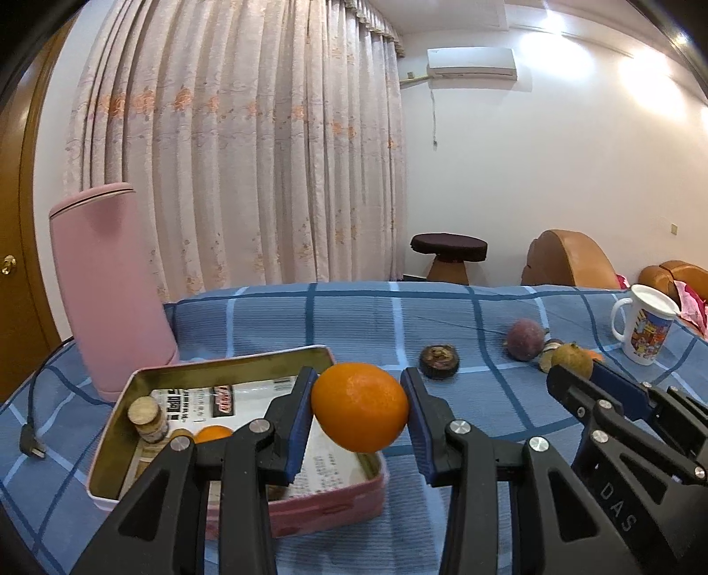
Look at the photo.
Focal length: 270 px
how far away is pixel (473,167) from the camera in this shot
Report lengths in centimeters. 205.5 centimetres
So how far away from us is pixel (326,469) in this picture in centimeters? 17.1 centimetres
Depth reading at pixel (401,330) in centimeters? 31.5 centimetres
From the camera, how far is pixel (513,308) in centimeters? 32.1 centimetres
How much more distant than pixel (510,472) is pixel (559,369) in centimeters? 5.1 centimetres
